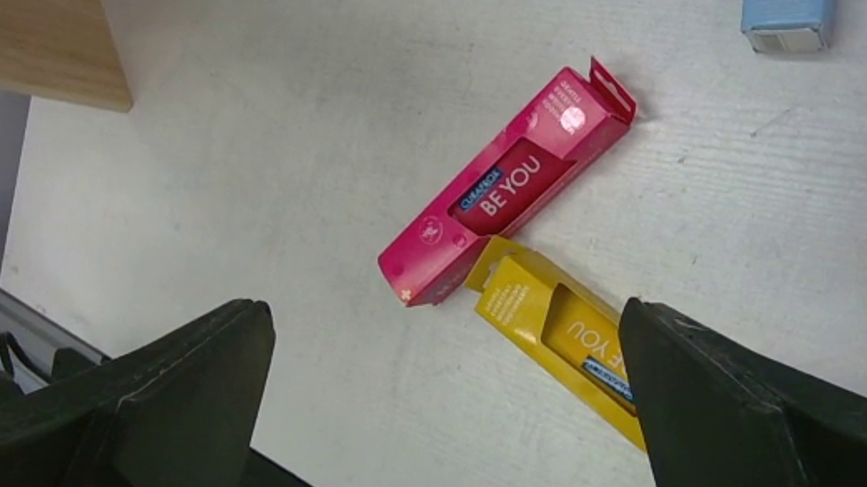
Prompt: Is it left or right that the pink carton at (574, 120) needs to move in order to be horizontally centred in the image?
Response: left

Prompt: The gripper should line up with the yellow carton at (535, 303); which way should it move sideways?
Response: right

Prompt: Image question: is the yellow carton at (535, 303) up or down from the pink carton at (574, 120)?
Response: down

